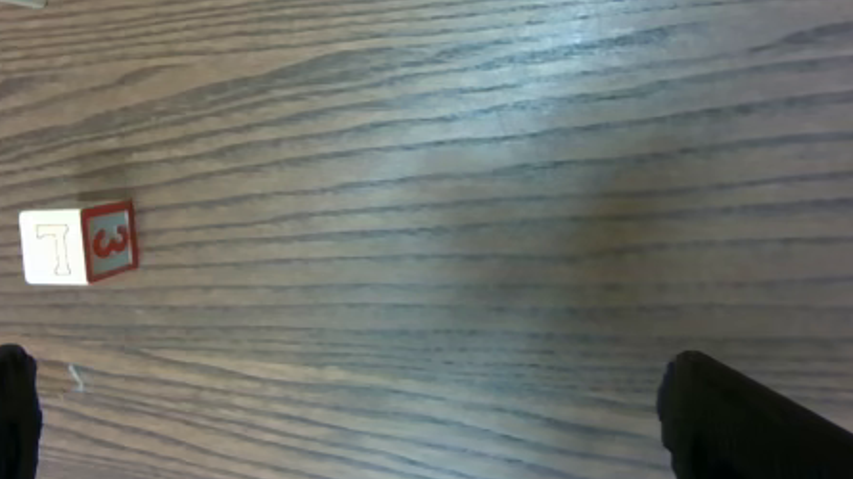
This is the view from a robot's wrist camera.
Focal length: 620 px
<question>How far in front of the tool tip does the cube at (x=77, y=240) sit along the approach axis, ignoring sideways offset?
(a) 6.3 centimetres (b) 12.5 centimetres (c) 3.2 centimetres</question>
<answer>(b)</answer>
<question>Left or right: which way must the jaws travel to line up with the cube at (x=77, y=240)?
(a) right (b) left</question>
<answer>(b)</answer>
